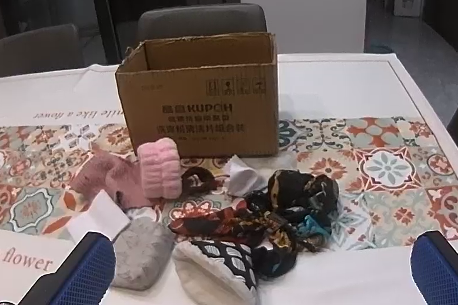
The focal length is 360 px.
Suppose a drawer is sized exactly for the cardboard box seen at (206, 93). Could the pink fluffy cloth seen at (160, 168) go in it? -> yes
If an opening were sized for the pink fluffy cloth seen at (160, 168) but the cardboard box seen at (206, 93) needed to pass through, would it be too narrow or too wide? -> too narrow
